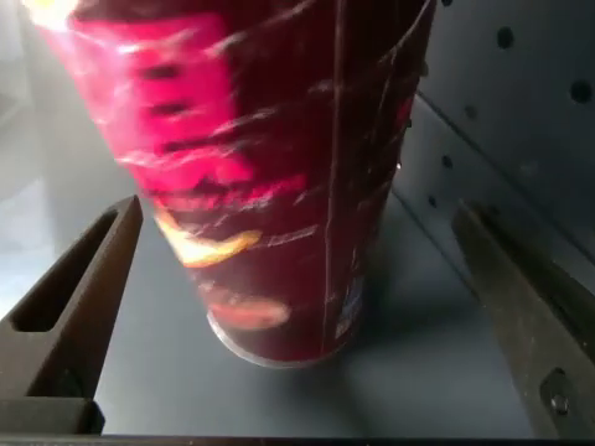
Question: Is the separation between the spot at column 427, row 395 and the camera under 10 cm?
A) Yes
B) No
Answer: B

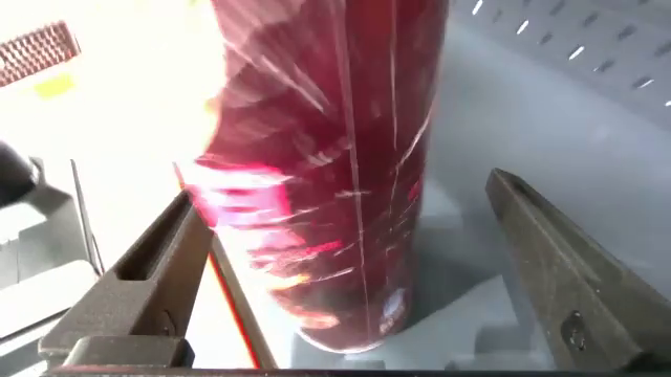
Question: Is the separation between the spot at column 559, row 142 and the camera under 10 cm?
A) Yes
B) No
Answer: B

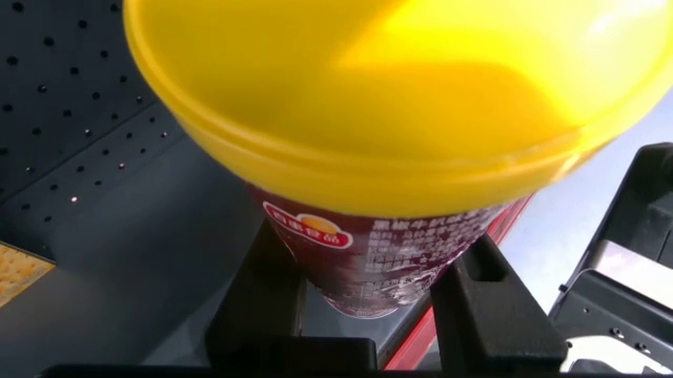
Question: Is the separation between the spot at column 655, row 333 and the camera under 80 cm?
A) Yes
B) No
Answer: A

